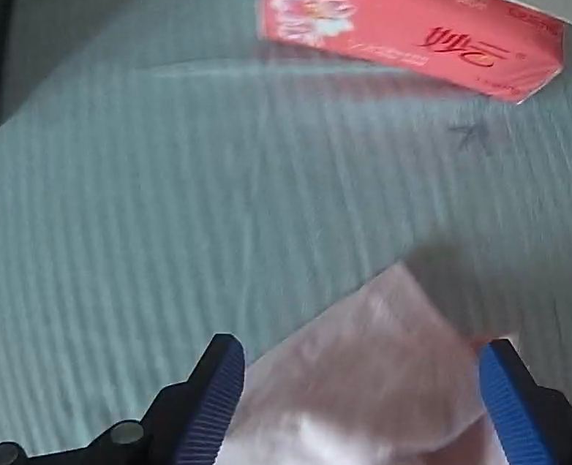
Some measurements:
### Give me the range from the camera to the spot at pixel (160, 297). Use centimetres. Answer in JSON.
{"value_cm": 15.4}

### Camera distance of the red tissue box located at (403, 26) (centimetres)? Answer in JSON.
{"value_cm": 14.2}

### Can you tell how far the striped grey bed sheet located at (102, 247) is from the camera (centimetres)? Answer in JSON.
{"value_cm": 15.7}

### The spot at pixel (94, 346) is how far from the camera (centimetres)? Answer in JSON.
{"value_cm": 15.2}

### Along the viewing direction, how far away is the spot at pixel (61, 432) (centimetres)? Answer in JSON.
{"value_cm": 14.7}

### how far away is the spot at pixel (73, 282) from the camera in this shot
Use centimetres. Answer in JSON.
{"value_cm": 15.5}

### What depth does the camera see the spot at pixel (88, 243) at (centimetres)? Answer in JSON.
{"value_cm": 15.7}

